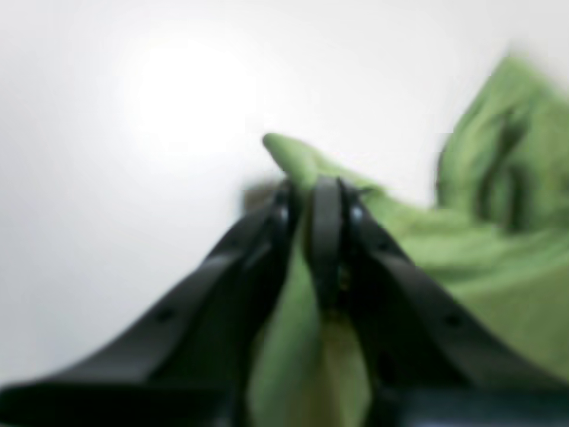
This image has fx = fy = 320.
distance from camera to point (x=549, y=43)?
259 mm.

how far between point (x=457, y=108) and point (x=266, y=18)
127 mm.

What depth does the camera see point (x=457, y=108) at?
195 mm.

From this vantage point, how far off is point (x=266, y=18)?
151 mm.

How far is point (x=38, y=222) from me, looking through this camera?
105 mm.

